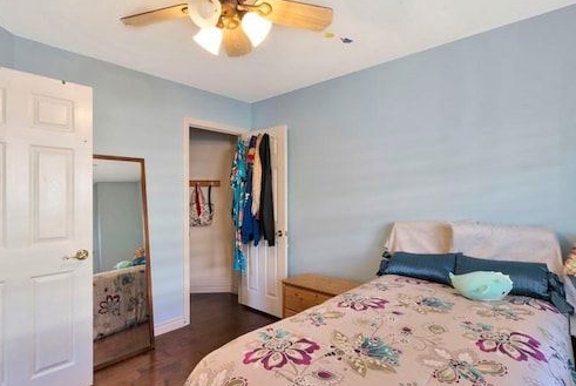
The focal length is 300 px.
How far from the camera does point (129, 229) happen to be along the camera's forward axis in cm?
276

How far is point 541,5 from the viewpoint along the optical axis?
1817mm

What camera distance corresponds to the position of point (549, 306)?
150 cm

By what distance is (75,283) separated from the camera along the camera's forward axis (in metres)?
2.12

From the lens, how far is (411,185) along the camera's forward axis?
8.10 ft

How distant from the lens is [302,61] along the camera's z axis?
8.68 ft

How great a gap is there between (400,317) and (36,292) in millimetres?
2193

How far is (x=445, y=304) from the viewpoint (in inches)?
60.3

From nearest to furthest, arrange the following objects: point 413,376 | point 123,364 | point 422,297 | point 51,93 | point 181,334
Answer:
point 413,376 < point 422,297 < point 51,93 < point 123,364 < point 181,334

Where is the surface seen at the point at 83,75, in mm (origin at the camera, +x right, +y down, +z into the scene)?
(-1680, -969, 2600)

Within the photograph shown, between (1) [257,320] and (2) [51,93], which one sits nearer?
(2) [51,93]

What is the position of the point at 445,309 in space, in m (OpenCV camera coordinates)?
(0.81, 0.59, 1.47)

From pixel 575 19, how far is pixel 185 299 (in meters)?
3.85

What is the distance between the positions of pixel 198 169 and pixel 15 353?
2.97m

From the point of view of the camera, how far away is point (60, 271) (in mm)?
2057

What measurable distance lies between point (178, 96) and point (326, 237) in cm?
211

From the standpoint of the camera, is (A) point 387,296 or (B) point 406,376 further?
(A) point 387,296

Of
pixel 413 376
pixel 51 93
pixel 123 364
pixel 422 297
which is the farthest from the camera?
pixel 123 364

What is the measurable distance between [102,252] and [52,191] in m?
0.71

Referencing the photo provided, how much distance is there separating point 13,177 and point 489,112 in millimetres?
3161

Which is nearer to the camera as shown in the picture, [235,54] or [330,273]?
[235,54]

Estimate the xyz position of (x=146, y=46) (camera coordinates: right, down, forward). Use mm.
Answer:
(-1095, -1140, 2423)

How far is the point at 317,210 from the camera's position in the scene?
3147 millimetres
